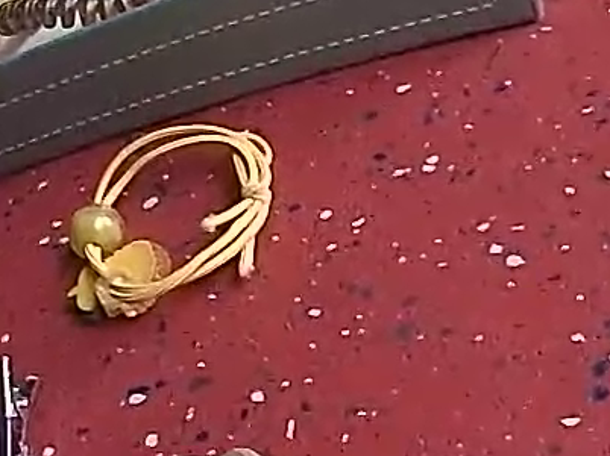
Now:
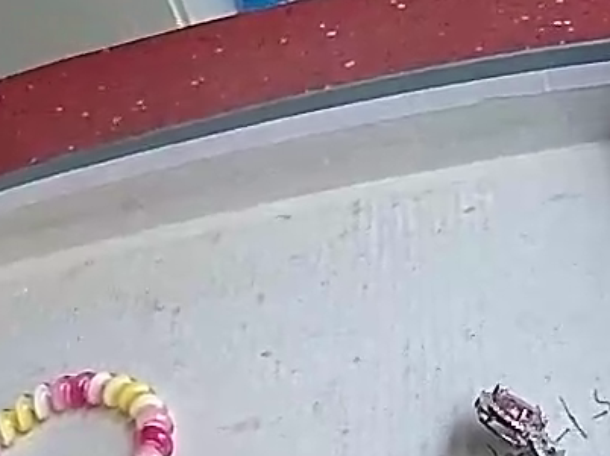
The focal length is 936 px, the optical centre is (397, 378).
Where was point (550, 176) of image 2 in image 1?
out of view
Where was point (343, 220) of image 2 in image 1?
out of view
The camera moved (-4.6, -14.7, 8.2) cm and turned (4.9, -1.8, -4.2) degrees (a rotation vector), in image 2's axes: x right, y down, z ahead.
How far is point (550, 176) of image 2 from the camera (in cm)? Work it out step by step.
Match in image 1: out of view, so can't triangulate
Depth by eye ≈ 27.0 cm
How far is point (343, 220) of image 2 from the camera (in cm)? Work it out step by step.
Match in image 1: out of view, so can't triangulate
Depth by eye ≈ 28.0 cm
